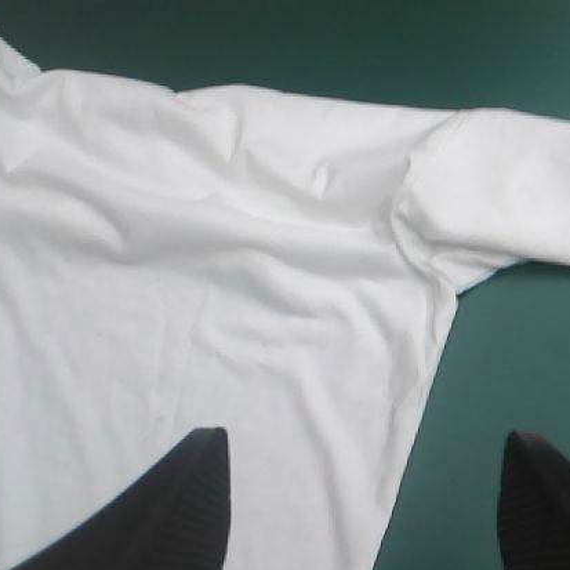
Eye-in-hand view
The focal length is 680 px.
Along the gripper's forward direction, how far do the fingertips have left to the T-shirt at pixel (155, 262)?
335 mm

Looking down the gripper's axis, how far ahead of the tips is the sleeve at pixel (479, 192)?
342 mm

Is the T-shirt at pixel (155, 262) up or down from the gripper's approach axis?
down

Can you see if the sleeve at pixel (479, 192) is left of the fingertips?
no

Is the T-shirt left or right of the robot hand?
left

